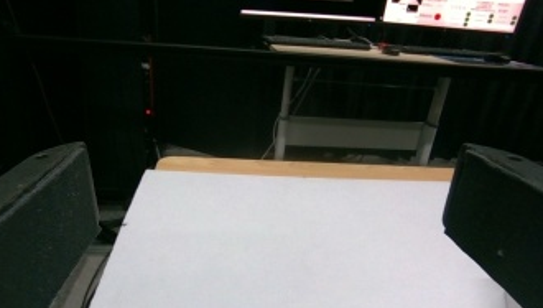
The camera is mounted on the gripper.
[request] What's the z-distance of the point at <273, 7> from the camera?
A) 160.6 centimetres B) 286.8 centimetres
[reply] A
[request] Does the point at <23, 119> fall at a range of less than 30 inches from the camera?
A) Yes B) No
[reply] B
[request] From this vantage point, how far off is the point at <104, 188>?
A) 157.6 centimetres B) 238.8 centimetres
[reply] A
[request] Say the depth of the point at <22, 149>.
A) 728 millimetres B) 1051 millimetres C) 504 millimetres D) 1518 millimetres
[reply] B
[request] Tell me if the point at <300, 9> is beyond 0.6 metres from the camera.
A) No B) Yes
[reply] B
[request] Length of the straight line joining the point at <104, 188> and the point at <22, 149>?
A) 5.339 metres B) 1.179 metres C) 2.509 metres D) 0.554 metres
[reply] D
